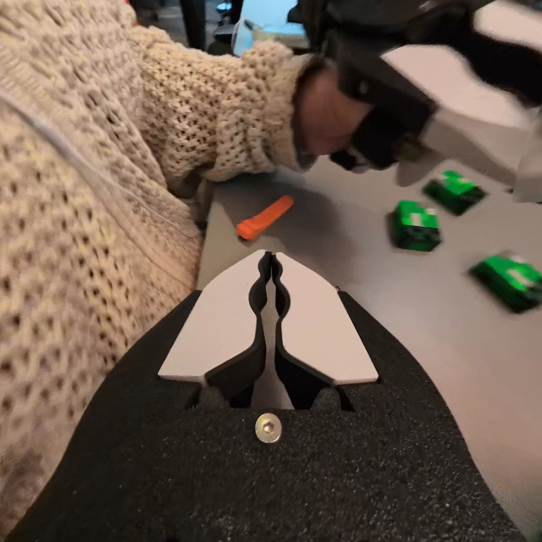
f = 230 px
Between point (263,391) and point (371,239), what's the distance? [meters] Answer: 0.170 meters
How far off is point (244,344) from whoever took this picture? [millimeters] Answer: 72 millimeters
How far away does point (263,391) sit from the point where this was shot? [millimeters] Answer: 157 millimeters
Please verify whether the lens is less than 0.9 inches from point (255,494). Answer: Nope
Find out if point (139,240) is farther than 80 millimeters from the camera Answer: Yep
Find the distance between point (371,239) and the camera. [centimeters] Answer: 22.6 centimeters
